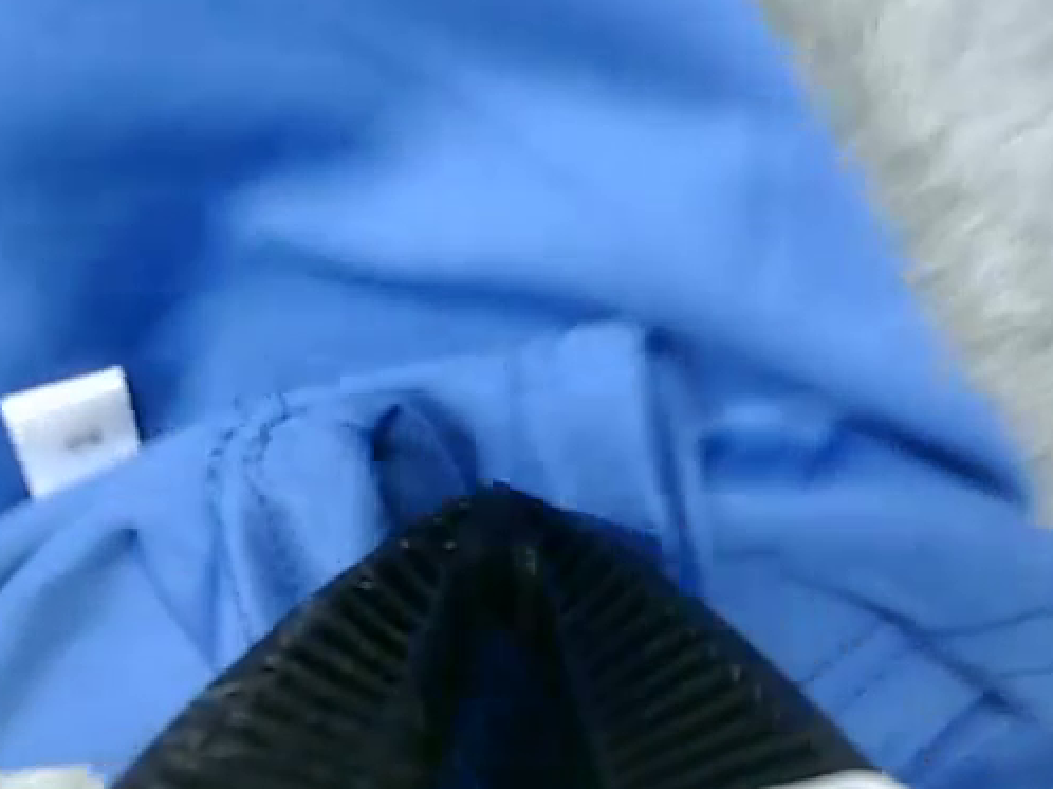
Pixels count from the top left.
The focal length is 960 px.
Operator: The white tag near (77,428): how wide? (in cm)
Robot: Roughly 1.8 centimetres.
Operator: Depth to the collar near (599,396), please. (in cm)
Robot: Roughly 12.8 centimetres.
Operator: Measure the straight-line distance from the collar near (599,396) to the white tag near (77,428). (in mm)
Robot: Roughly 73 millimetres.
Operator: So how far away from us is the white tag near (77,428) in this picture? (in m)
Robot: Roughly 0.135 metres.
